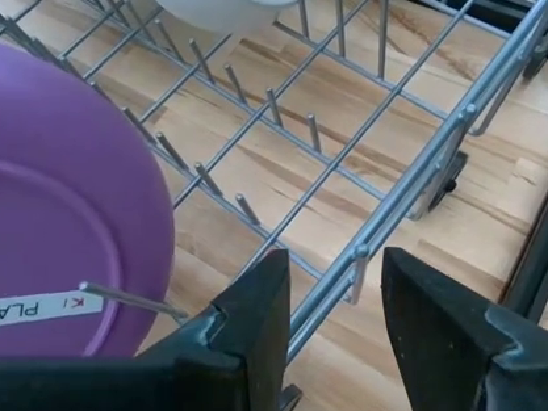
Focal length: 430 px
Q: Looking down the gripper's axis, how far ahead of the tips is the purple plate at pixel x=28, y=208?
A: 48 millimeters.
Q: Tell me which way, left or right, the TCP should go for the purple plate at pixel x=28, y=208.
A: Left.
